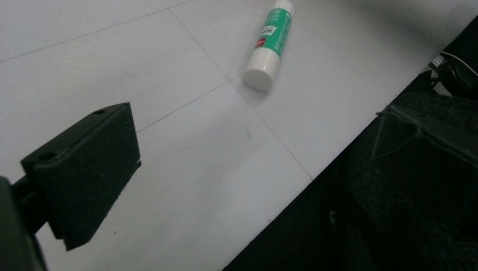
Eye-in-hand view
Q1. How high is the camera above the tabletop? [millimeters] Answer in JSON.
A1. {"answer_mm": 170}

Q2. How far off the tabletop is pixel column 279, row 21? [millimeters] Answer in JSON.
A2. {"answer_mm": 25}

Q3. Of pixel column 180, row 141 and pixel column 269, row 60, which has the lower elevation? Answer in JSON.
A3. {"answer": "pixel column 180, row 141"}

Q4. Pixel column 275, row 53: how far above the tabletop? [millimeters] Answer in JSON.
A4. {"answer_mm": 24}

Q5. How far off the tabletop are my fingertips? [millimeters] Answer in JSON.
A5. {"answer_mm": 78}

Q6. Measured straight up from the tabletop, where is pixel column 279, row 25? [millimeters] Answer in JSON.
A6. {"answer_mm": 25}

